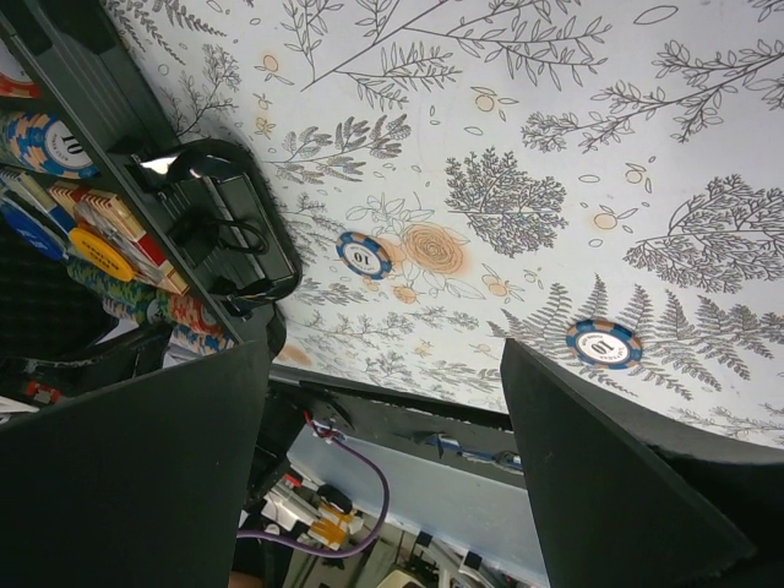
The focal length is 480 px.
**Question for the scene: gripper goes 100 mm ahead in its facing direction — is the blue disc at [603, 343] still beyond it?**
no

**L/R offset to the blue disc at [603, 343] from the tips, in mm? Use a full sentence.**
Relative to the jaws, the side-to-side position of the blue disc at [603, 343] is 120 mm to the right.

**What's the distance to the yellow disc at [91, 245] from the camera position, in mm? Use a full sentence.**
From the lens, the yellow disc at [91, 245] is about 321 mm away.

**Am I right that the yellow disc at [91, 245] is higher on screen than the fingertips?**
Yes.

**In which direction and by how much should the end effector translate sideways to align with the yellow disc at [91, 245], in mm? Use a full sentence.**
I need to move sideways to line up with the yellow disc at [91, 245], and the move is 198 mm to the left.

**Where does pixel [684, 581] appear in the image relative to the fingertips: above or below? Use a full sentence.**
In the image, pixel [684, 581] is below the fingertips.

